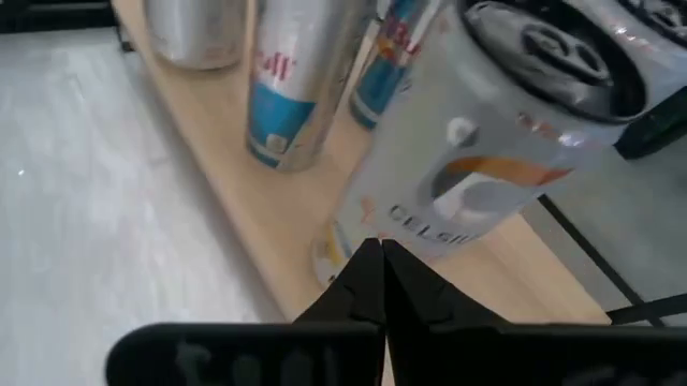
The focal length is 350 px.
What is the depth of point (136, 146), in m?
0.263
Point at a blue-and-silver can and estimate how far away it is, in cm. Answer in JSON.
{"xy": [380, 85], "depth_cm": 24.3}
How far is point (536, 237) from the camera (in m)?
0.272
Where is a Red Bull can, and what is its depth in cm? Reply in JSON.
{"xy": [311, 30], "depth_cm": 14.7}
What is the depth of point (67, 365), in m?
0.185
